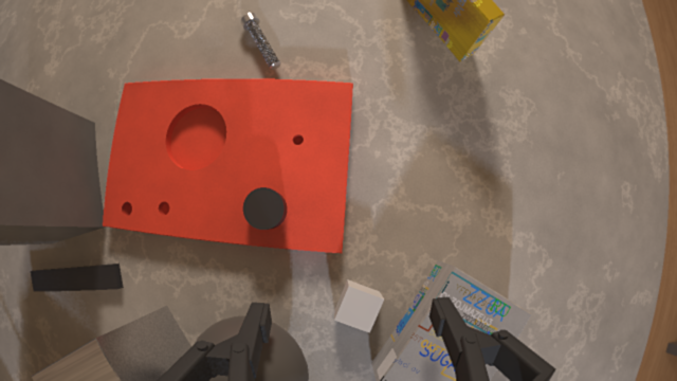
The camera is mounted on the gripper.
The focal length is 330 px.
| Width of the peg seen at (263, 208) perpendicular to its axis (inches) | 1 |
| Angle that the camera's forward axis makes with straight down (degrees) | 6 |
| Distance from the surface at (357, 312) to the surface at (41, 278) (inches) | 10 |
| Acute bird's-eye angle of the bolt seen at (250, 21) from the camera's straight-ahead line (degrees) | 34 |
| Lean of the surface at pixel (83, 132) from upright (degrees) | 0 |
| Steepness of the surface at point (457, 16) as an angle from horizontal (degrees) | 90 |
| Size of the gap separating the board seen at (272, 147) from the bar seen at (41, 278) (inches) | 1 |
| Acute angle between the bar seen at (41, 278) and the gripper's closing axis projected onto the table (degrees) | 8 |
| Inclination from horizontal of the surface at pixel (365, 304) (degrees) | 0 |
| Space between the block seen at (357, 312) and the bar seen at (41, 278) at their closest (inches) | 6 |
